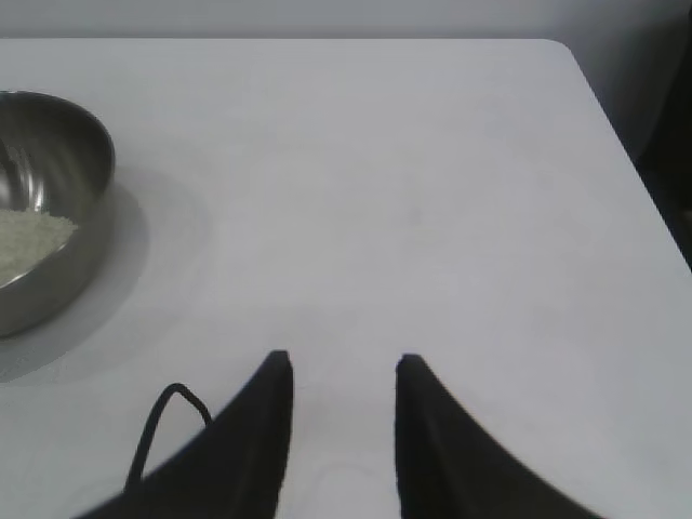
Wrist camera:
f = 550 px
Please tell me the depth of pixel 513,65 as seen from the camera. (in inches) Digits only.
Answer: 20.1
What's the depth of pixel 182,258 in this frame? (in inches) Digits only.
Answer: 14.1
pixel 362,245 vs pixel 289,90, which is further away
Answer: pixel 289,90
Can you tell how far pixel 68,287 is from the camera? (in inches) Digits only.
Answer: 12.1
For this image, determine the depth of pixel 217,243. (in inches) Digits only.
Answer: 14.4
